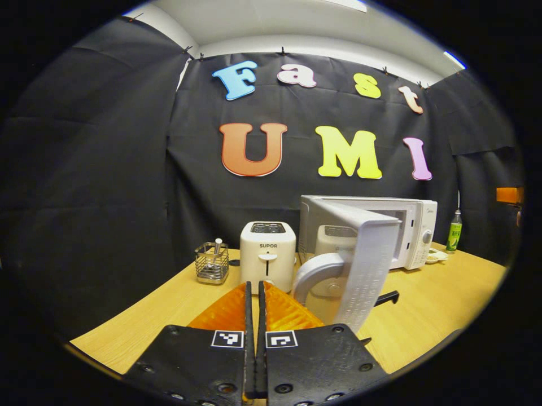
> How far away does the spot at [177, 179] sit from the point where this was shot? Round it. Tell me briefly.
The distance between the lens and the spot at [177, 179] is 0.75 metres.
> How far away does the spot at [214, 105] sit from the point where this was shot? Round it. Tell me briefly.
The distance between the lens and the spot at [214, 105] is 0.76 metres.
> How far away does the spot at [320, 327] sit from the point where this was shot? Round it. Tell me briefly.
The distance between the lens and the spot at [320, 327] is 0.07 metres.
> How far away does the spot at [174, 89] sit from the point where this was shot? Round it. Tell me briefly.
The distance between the lens and the spot at [174, 89] is 0.67 metres.
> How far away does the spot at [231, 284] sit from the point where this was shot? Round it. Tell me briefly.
The distance between the lens and the spot at [231, 284] is 0.39 metres.
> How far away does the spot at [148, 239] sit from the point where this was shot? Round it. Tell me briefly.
The distance between the lens and the spot at [148, 239] is 0.62 metres.
